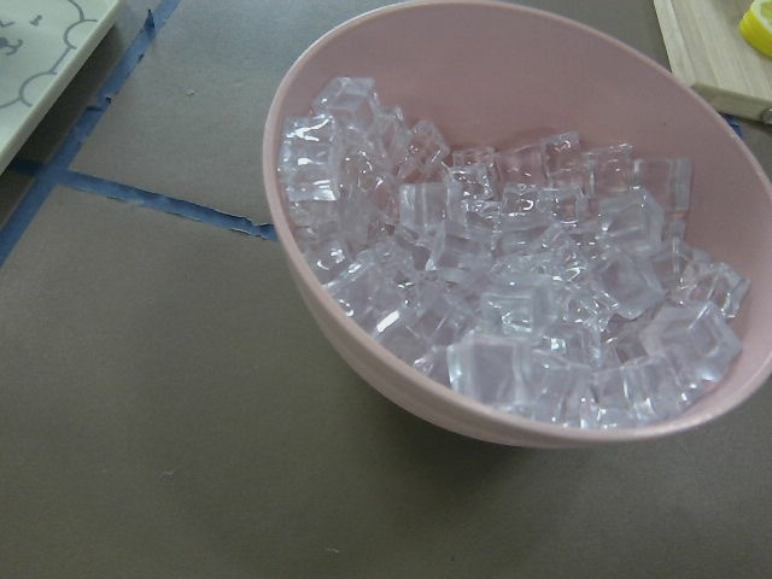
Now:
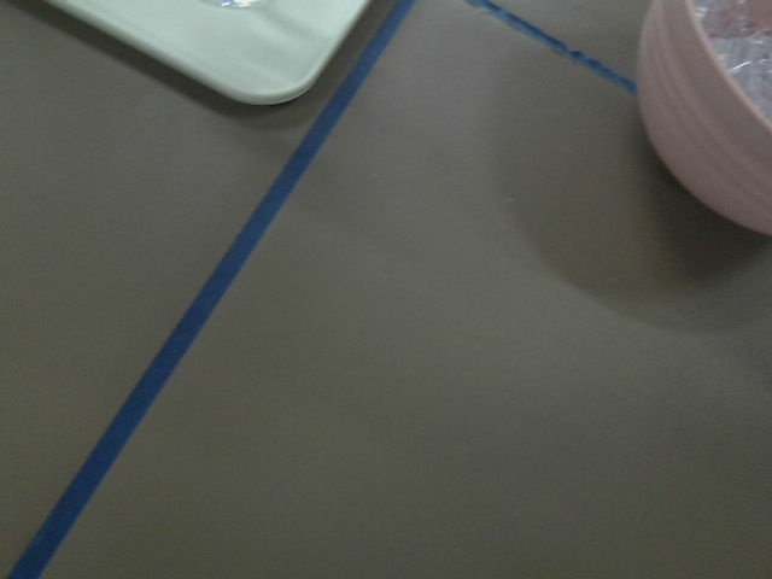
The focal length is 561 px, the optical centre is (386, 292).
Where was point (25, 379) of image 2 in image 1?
out of view
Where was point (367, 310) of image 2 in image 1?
out of view
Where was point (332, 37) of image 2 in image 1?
out of view
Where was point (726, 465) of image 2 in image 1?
out of view
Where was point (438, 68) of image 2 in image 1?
[65, 300]
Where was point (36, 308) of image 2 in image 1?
out of view
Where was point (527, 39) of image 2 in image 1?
[198, 225]
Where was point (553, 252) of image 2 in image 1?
[238, 534]
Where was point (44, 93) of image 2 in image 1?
out of view
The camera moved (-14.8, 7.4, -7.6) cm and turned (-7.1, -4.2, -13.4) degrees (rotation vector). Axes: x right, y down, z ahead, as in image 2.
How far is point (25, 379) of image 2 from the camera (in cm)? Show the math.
Match in image 1: out of view, so can't triangulate
Depth: about 23.1 cm
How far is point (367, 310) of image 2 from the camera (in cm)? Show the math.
Match in image 1: out of view, so can't triangulate
Depth: about 27.2 cm
